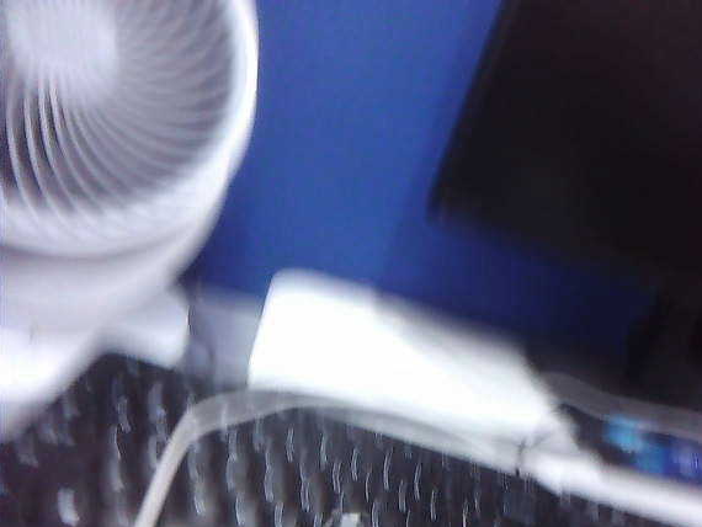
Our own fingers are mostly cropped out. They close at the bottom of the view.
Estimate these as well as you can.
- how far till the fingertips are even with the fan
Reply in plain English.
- For the fingertips to be even with the fan, the arm must advance 24.6 centimeters.
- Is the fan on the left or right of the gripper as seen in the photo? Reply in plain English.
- In this image, the fan sits on the gripper's left.
